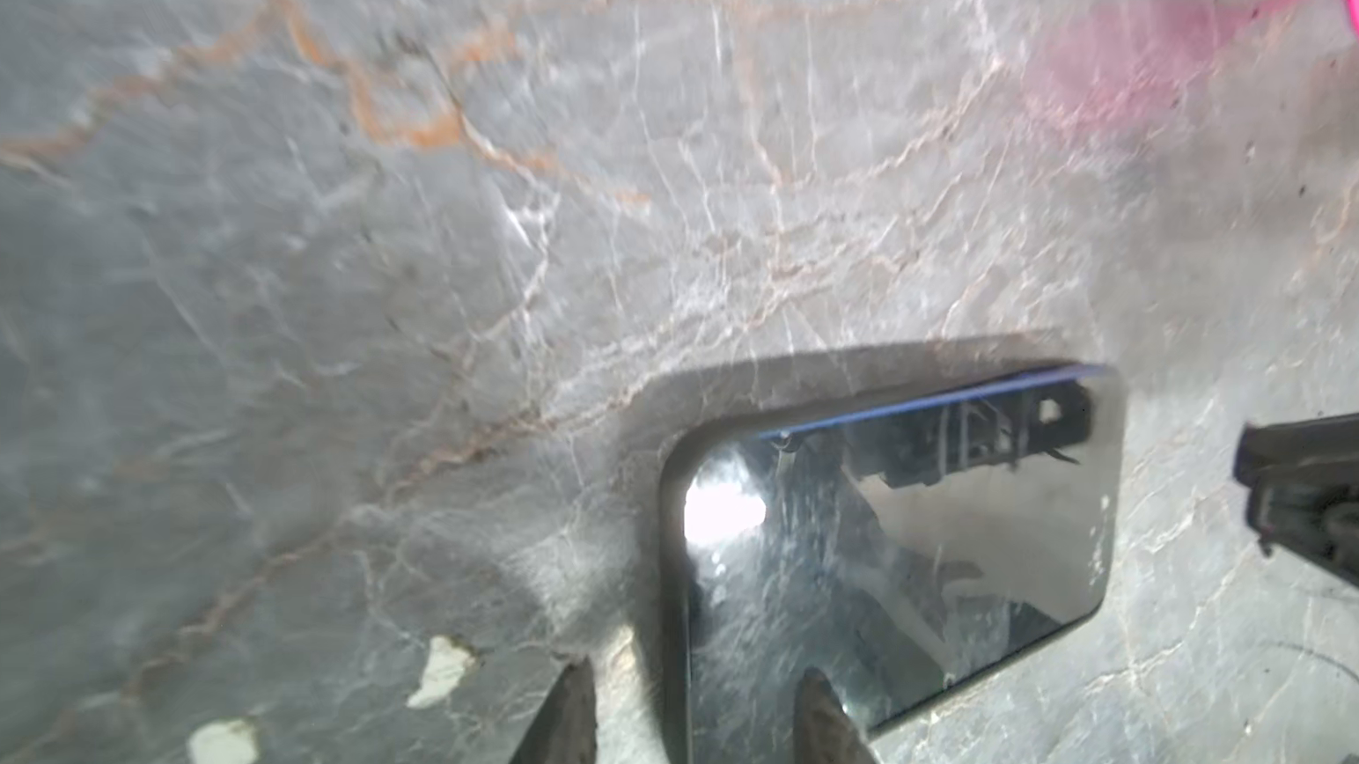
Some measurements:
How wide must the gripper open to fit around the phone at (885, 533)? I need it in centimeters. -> 7.4 cm
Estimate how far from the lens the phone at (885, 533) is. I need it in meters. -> 0.130 m
